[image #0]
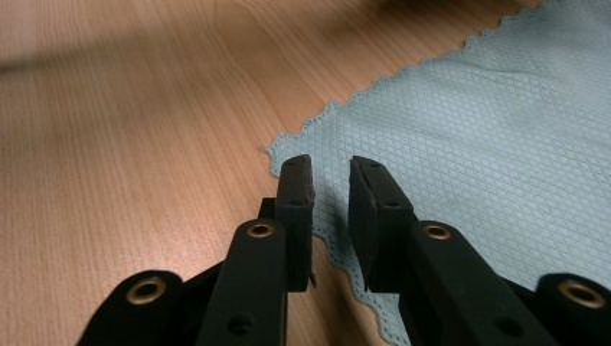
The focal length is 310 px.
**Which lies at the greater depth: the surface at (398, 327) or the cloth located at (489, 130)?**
the cloth located at (489, 130)

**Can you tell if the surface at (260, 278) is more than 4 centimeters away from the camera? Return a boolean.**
true

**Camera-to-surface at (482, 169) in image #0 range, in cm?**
around 12.0 centimeters

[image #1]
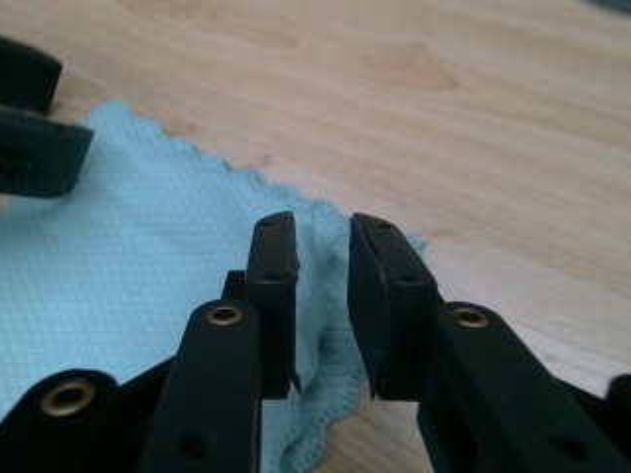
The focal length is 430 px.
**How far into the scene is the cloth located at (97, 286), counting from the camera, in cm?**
around 12.9 centimeters

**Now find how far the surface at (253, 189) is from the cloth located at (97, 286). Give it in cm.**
around 5.7 centimeters

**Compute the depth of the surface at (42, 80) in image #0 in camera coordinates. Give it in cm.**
around 15.7 centimeters

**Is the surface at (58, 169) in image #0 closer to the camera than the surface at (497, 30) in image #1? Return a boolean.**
true

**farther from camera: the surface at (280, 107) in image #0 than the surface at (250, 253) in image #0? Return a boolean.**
true

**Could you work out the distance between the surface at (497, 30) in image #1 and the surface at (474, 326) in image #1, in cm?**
around 15.9 centimeters

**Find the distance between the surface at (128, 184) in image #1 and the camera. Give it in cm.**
around 13.7 centimeters

